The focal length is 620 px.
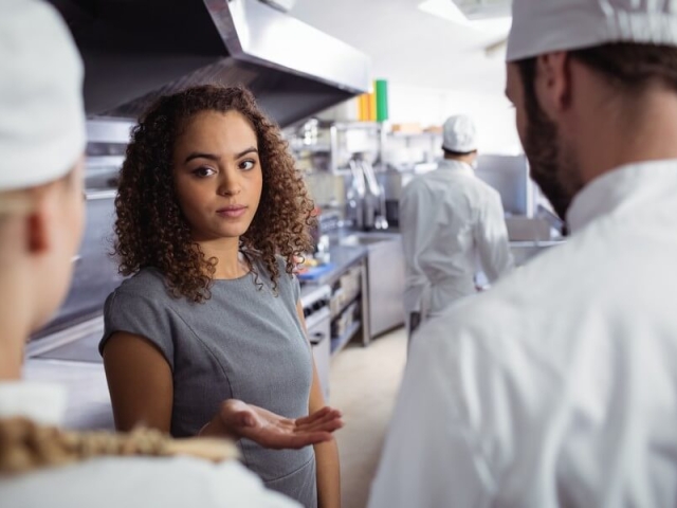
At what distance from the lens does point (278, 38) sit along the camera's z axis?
2.19 metres

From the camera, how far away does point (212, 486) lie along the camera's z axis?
1.60 ft

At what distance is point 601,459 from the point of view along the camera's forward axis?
652mm

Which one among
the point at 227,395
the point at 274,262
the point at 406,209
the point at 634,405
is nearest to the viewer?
the point at 634,405

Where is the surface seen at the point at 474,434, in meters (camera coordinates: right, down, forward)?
(0.15, 0.20, 0.68)

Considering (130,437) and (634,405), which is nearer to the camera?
(130,437)

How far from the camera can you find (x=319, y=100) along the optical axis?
3.29 meters

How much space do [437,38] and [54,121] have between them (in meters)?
5.89

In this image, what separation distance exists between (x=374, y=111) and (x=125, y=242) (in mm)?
4849

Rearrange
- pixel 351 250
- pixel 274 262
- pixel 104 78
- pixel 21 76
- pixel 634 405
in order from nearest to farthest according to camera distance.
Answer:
pixel 21 76 → pixel 634 405 → pixel 274 262 → pixel 104 78 → pixel 351 250

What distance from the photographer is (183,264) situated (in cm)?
125

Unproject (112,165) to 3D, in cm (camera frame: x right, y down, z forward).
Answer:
(-94, -37, 258)

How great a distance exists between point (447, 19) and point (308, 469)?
4696 mm

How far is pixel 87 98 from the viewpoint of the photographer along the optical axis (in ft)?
6.96

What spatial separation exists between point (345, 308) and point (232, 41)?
306 cm

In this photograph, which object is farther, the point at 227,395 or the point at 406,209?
the point at 406,209

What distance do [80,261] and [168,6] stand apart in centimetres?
126

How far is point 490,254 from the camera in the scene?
3379mm

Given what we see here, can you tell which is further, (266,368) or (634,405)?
(266,368)

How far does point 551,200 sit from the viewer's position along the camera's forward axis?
0.88 meters

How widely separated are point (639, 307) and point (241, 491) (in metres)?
0.45

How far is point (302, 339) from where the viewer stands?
1382 mm

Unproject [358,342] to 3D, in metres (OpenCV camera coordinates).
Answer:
(0.17, 0.75, 5.30)
